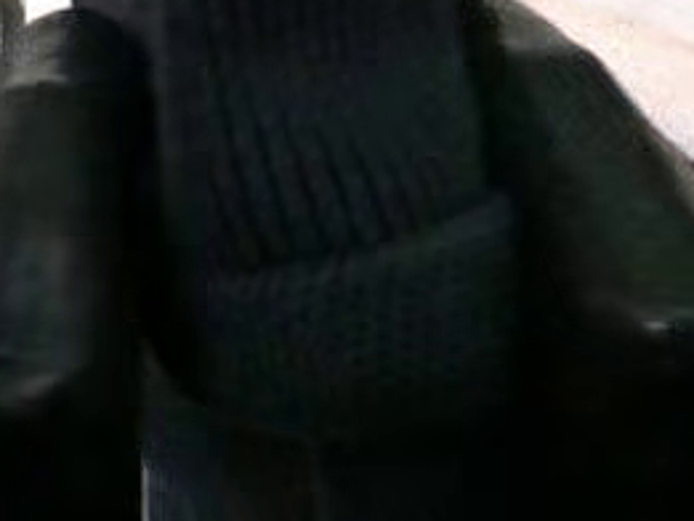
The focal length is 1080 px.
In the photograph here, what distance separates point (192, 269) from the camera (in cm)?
6.7

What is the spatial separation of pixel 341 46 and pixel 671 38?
0.89 metres

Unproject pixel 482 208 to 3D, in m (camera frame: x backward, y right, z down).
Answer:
(-0.068, 0.008, -0.003)

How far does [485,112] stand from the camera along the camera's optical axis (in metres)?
0.07

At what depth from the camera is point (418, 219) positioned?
0.219 ft

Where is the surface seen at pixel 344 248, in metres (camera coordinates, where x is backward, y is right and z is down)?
(-0.066, 0.000, -0.001)

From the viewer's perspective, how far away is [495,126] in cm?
7.3

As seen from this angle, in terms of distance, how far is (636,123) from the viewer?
73 mm

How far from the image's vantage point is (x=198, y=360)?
68 millimetres

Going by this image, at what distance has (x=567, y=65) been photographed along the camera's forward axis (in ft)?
0.24

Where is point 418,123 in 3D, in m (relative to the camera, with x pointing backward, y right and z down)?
(-0.068, 0.004, -0.009)

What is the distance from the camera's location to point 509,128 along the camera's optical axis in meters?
0.07

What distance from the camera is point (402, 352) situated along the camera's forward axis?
0.07 m
